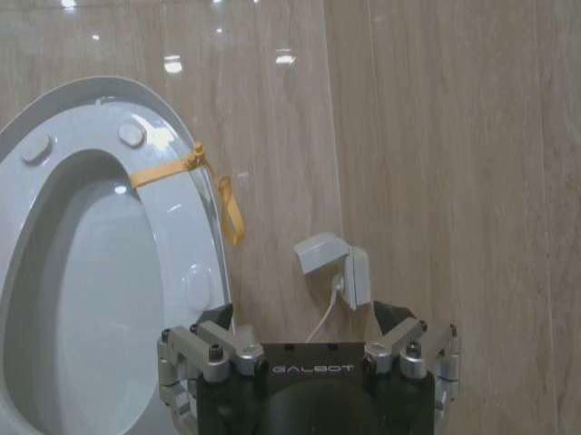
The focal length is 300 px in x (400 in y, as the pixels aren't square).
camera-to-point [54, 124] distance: 42.9 centimeters
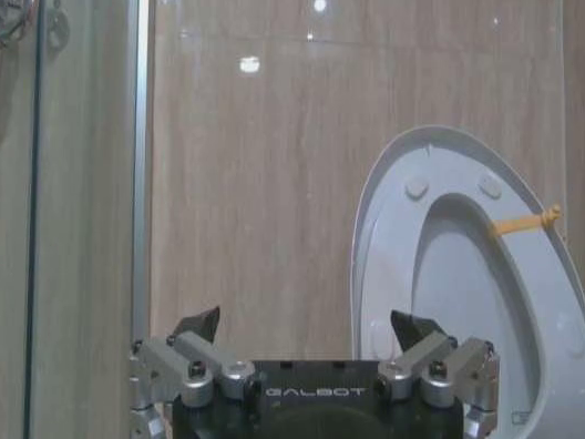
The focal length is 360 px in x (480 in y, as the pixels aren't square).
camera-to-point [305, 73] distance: 86.9 centimeters
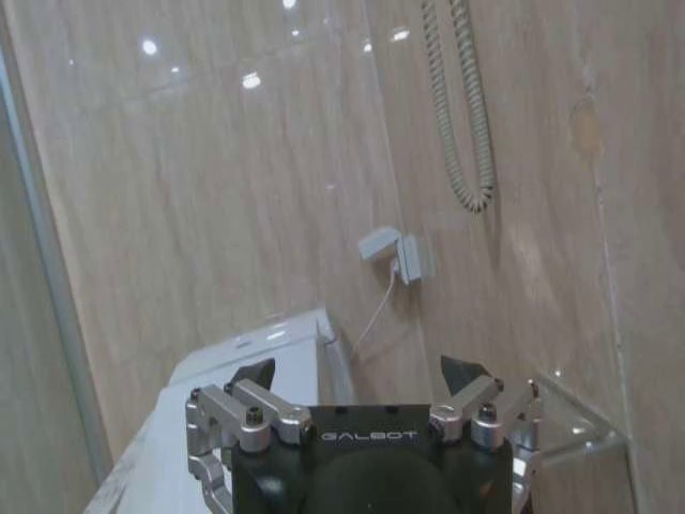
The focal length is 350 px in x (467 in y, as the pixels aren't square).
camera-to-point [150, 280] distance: 100.7 centimeters
